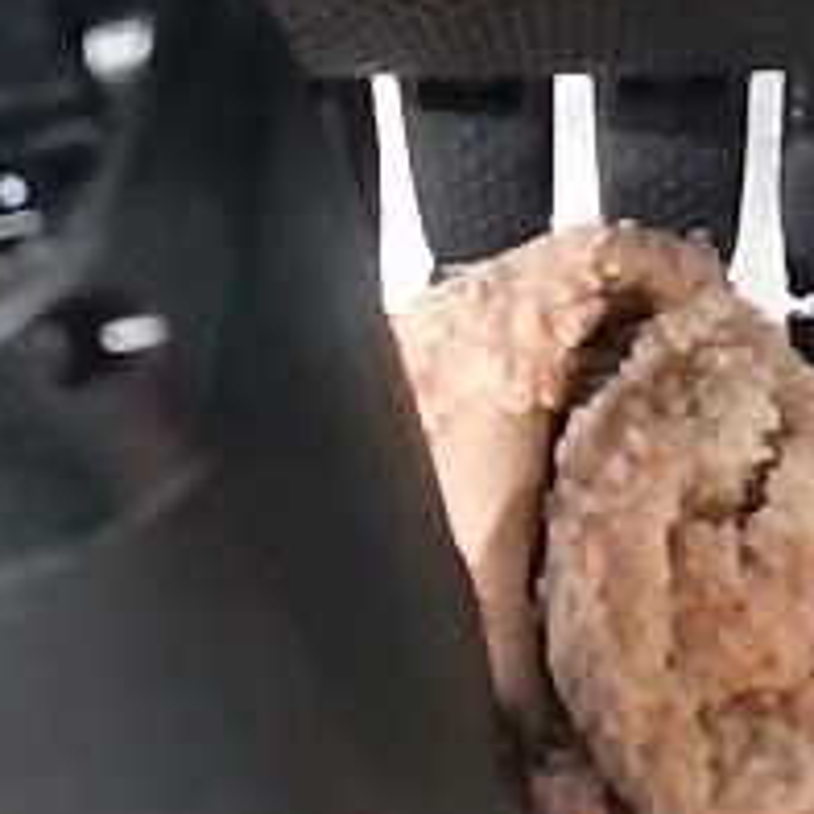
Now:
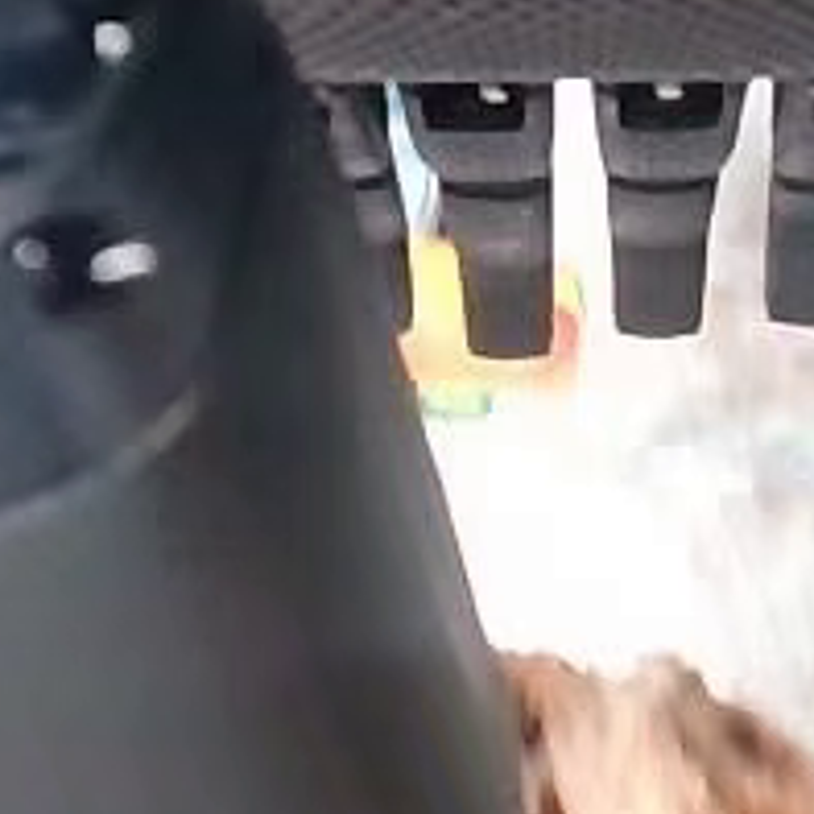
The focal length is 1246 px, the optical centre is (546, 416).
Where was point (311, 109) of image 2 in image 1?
on the gripper
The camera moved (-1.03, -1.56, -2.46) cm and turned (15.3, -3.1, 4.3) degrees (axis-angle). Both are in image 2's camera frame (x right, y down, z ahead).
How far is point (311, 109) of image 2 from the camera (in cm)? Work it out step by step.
Same point in image 1: it moves with the camera, so can't triangulate
Depth by eye: about 7.4 cm
